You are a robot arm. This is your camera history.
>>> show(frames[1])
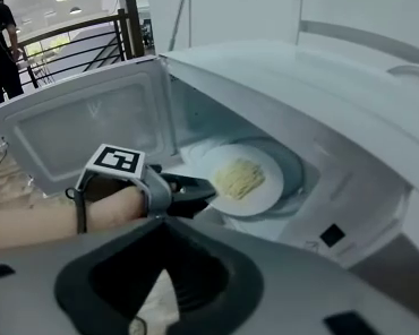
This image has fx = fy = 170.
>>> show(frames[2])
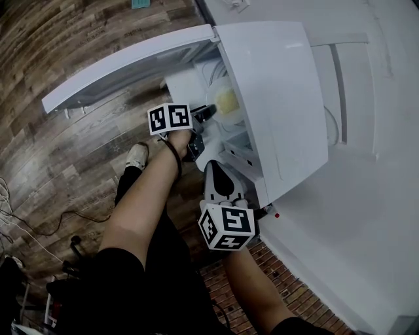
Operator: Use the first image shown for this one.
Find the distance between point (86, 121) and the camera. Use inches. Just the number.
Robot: 10.0
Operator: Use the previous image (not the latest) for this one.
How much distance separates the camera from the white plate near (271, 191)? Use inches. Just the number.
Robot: 11.9
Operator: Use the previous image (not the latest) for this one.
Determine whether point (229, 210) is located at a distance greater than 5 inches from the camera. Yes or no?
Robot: Yes.
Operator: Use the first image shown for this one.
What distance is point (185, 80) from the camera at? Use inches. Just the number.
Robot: 9.0
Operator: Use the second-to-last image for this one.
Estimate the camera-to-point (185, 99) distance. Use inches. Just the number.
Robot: 12.8
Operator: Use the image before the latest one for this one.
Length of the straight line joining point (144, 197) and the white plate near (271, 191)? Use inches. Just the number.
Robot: 8.4
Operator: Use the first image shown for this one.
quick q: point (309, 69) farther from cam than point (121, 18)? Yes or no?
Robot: No.
